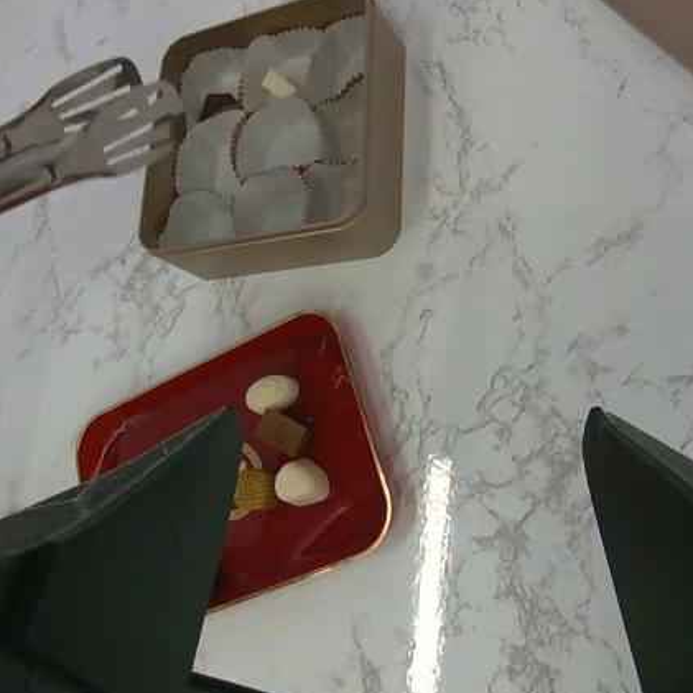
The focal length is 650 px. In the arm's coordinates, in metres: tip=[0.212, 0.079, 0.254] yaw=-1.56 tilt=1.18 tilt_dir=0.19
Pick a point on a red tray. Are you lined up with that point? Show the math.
Red tray: pixel (282, 545)
Spot straight below the gripper: (576, 482)
Error right in the picture ≈ -0.194 m
Error up in the picture ≈ -0.036 m
Picture right, in the arm's axes = (cos(yaw), sin(yaw)) = (cos(-1.56), sin(-1.56)) = (0.011, -1.000)
Picture up, in the arm's axes = (-sin(yaw), cos(yaw)) = (1.000, 0.011)
Move = error right × picture right + error up × picture up = -0.194 × (0.011, -1.000) + (-0.036) × (1.000, 0.011) = (-0.038, 0.194) m
Target = tip + move = (0.212, 0.079) + (-0.038, 0.194) = (0.174, 0.273) m
Length of the move = √((-0.038)² + 0.194²) = 0.198 m
Lined up (within 0.02 m)? 0.198 ≥ 0.02, so no
